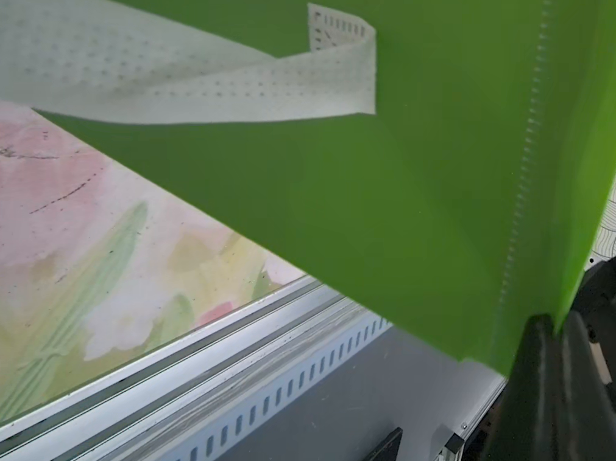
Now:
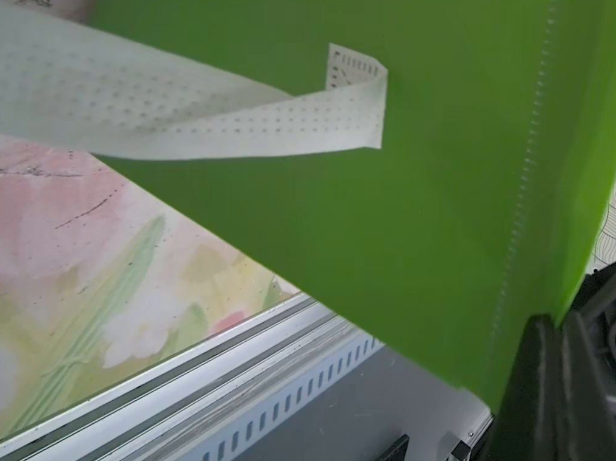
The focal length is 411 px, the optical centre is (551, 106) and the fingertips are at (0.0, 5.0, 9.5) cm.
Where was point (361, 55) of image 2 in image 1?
[345, 14]
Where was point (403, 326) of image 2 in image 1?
[405, 298]
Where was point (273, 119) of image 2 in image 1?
[256, 82]
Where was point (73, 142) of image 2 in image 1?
[50, 104]
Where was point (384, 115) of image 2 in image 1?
[375, 78]
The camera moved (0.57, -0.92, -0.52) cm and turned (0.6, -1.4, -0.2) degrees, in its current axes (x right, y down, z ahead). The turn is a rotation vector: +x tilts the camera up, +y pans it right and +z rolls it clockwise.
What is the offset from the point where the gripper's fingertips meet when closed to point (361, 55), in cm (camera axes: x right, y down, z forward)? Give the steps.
In image 1: (345, 14)
Lens distortion: small
Without the rotation = (345, 14) rotated by (-0.6, 1.4, 0.2) degrees = (358, 19)
Shift in y = 19 − 55 = -36 px
Pixels from centre = 19 − 106 = -87 px
Depth = (focal length × move down − pixels from centre × move ahead) ÷ shift = (411 × (-0.92) − (-87) × (-0.52)) ÷ (-36) = (-378.12 − 45.24) ÷ (-36) = -423.36 ÷ (-36) = 11.8 cm
Right of the camera = (x − centre x) × depth ÷ focal length = (361 − 551) × 11.8 ÷ 411 = -5.5 cm
Down from the camera = (y − centre y) × depth ÷ focal length = (55 − 106) × 11.8 ÷ 411 = -1.5 cm
Offset = (right, down, depth) − fingertips = (-5.5, -1.5, 11.8) − (0.0, 5.0, 9.5) = (-5.5, -6.5, 2.3) cm
Is that point where the fingertips would close? no
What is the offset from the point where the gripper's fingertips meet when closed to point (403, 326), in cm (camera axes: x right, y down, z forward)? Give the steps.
In image 1: (405, 298)
Lens distortion: small, but non-square pixels can throw off triangulation
Depth by eye ≈ 12.7 cm
Right of the camera ≈ -4.6 cm
Down from the camera ≈ 6.4 cm
Offset = (right, down, depth) − fingertips = (-4.6, 6.4, 12.7) − (0.0, 5.0, 9.5) = (-4.6, 1.4, 3.2) cm
Is that point where the fingertips would close? no
